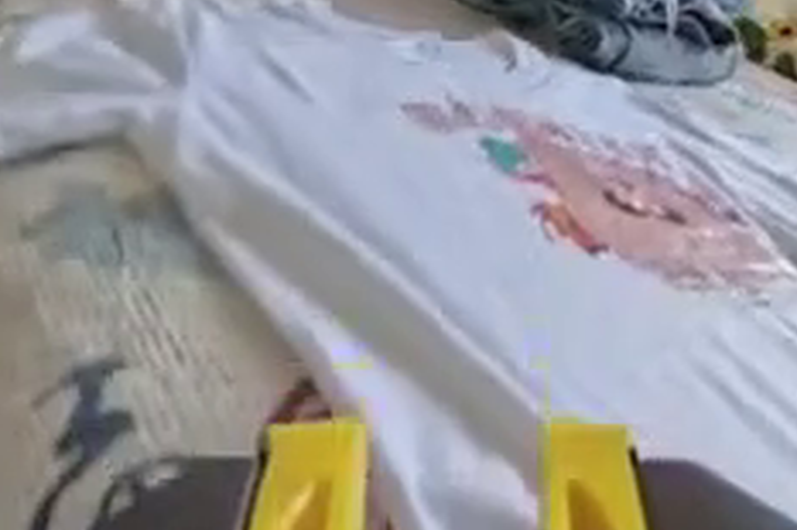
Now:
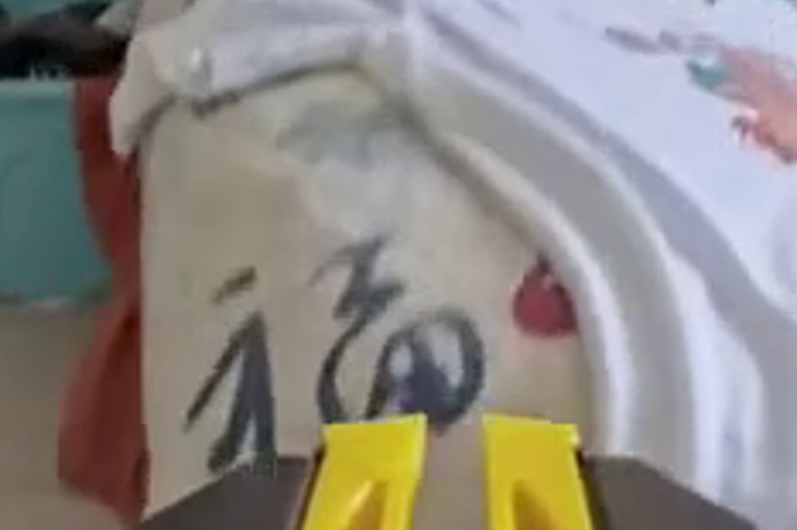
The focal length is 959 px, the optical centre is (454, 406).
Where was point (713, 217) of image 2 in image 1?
[494, 323]
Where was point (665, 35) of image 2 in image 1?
[460, 109]
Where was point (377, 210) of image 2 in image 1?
[115, 323]
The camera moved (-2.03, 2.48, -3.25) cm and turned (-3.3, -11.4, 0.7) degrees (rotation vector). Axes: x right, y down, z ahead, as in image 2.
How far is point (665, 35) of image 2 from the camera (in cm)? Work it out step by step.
Match in image 1: (460, 109)
Lens distortion: too large to triangulate
Estimated depth ≈ 60.4 cm
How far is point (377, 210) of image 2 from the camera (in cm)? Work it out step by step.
Match in image 1: (115, 323)
Lens distortion: too large to triangulate
Estimated depth ≈ 35.0 cm
